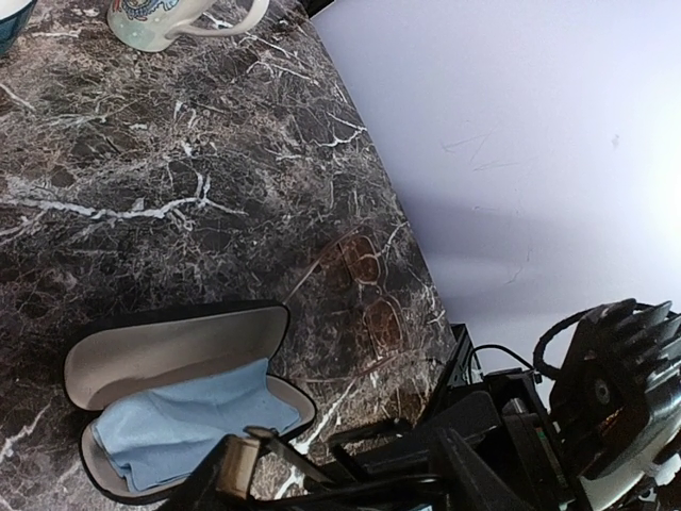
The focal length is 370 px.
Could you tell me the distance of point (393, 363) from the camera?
1.407 ft

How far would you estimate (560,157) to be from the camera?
520 mm

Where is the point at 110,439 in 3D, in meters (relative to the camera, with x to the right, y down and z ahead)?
(-0.114, 0.093, 0.148)

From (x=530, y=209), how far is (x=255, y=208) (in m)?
0.483

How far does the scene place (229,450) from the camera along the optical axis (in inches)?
3.18

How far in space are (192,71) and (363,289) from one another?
0.303 metres

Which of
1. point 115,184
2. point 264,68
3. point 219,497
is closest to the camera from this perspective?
point 219,497

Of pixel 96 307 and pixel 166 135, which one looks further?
pixel 166 135

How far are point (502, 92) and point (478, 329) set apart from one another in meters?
0.448

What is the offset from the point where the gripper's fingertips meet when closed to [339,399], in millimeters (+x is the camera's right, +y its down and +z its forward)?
(6, 82, 239)

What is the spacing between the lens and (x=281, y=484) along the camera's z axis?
0.802 ft

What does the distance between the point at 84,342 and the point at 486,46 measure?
0.684 meters

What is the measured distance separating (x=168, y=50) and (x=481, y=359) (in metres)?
0.739

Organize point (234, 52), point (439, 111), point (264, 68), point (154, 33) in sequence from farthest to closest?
1. point (439, 111)
2. point (264, 68)
3. point (234, 52)
4. point (154, 33)

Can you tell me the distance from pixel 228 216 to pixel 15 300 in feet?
0.597

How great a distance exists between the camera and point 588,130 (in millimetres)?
481

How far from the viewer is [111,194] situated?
21.4 centimetres

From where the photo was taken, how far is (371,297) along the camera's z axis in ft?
1.432

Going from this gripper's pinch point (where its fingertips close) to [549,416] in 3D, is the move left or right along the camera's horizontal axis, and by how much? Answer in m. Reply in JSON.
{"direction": "right", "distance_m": 0.093}

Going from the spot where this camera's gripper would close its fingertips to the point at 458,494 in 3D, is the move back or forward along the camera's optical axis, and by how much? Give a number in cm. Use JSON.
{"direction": "back", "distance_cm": 2.3}

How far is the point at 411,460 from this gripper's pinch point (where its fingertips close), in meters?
0.047

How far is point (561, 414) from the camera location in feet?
0.402

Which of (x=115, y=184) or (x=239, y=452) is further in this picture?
(x=115, y=184)

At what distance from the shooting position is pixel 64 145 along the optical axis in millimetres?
191

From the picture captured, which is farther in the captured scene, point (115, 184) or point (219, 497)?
point (115, 184)

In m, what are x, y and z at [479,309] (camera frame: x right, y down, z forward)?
(0.286, 0.101, 0.663)

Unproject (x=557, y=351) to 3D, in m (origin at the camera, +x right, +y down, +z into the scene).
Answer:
(0.448, 0.188, 0.615)
